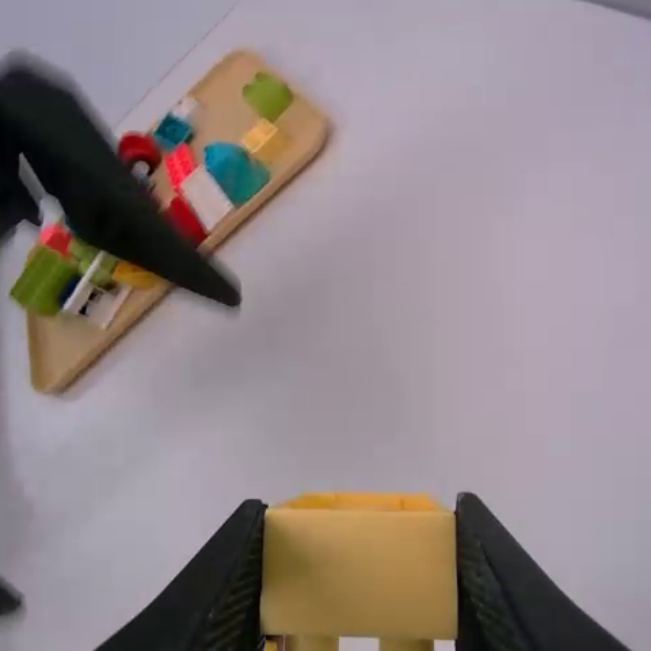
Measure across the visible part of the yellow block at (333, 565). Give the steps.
Actual size ≈ 3.1 cm
Edges: (263, 563), (454, 569)
Apparent size = sqrt((454 - 263)^2 + (569 - 563)^2) = 191 px
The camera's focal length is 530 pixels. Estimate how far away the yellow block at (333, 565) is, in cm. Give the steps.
Depth = focal length * actual size / apparent size = 530 * 3.1 / 191 = 8.6 cm
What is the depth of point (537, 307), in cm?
30.3
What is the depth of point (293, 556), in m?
0.086
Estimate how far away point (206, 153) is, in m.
0.502
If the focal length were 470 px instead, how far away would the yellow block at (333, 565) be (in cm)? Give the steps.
Depth = focal length * actual size / apparent size = 470 * 3.1 / 191 = 7.6 cm
